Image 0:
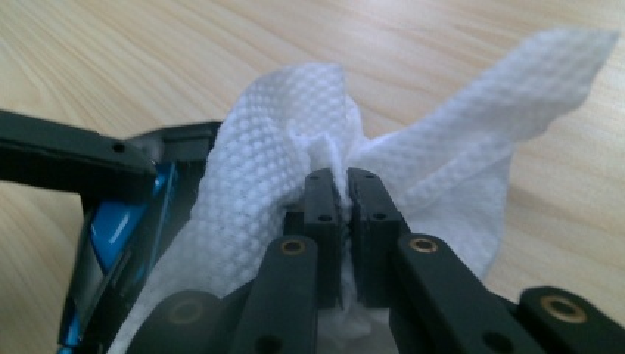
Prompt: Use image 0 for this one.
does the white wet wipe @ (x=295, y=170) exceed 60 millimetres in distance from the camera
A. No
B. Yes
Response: B. Yes

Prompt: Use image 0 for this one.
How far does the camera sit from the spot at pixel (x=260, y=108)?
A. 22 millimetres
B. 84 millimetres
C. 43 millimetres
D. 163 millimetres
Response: B. 84 millimetres

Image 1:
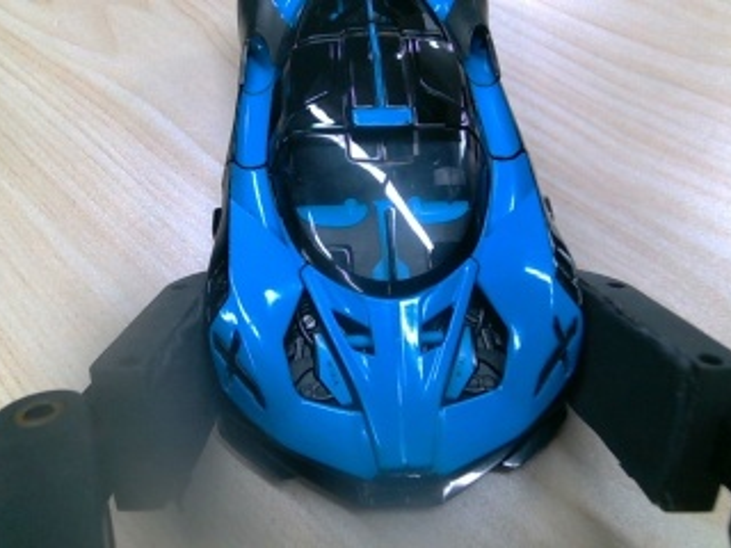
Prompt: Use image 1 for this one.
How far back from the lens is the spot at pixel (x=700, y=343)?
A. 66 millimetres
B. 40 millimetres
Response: A. 66 millimetres

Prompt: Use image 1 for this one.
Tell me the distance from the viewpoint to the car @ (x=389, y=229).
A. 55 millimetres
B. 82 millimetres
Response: B. 82 millimetres

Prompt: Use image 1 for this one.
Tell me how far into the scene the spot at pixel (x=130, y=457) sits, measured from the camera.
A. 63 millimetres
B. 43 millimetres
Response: A. 63 millimetres

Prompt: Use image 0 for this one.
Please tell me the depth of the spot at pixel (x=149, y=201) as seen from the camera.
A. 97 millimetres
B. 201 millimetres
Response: A. 97 millimetres

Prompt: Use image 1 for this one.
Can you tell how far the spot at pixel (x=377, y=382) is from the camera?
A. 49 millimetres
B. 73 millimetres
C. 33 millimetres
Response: B. 73 millimetres

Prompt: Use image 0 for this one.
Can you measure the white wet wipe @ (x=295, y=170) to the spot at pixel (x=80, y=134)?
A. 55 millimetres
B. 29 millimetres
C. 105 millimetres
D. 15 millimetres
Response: A. 55 millimetres

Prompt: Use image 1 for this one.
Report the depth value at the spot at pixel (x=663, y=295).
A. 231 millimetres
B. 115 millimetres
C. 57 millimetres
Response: B. 115 millimetres

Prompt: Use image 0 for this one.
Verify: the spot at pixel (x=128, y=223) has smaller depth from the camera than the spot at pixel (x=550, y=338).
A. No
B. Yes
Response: A. No

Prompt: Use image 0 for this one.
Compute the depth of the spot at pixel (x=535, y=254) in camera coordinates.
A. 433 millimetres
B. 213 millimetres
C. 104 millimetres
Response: C. 104 millimetres

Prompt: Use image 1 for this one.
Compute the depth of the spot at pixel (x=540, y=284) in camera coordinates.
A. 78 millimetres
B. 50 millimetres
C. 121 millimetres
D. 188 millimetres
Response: A. 78 millimetres

